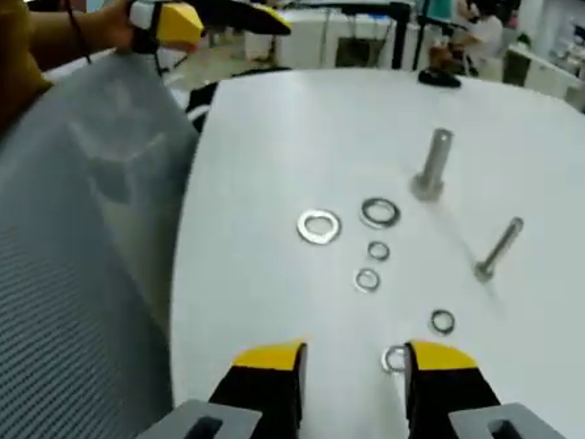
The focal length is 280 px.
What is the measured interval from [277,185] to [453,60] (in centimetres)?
216.1

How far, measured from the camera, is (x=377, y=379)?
0.135 meters

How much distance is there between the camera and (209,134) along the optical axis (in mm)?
353

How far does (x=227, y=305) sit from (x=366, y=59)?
2.523 m

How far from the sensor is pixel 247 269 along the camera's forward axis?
19.8 centimetres

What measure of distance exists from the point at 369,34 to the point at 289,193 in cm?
237.9

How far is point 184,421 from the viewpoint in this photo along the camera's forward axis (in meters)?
0.058

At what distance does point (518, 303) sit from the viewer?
0.149m

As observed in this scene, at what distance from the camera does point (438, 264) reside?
185mm

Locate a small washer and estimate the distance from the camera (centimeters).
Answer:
(394, 359), 14.2 centimeters

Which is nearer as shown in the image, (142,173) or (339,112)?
(142,173)

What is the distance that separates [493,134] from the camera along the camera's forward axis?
0.335m

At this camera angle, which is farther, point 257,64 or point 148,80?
point 257,64

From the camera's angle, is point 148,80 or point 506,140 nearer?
point 148,80

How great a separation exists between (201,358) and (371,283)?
0.406ft

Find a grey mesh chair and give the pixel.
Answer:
(46, 256)

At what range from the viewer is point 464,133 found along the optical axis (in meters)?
0.331

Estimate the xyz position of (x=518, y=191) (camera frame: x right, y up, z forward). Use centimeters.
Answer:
(25.2, 3.3, 23.6)

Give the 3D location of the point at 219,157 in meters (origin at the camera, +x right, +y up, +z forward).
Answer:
(-0.085, 0.069, 0.306)
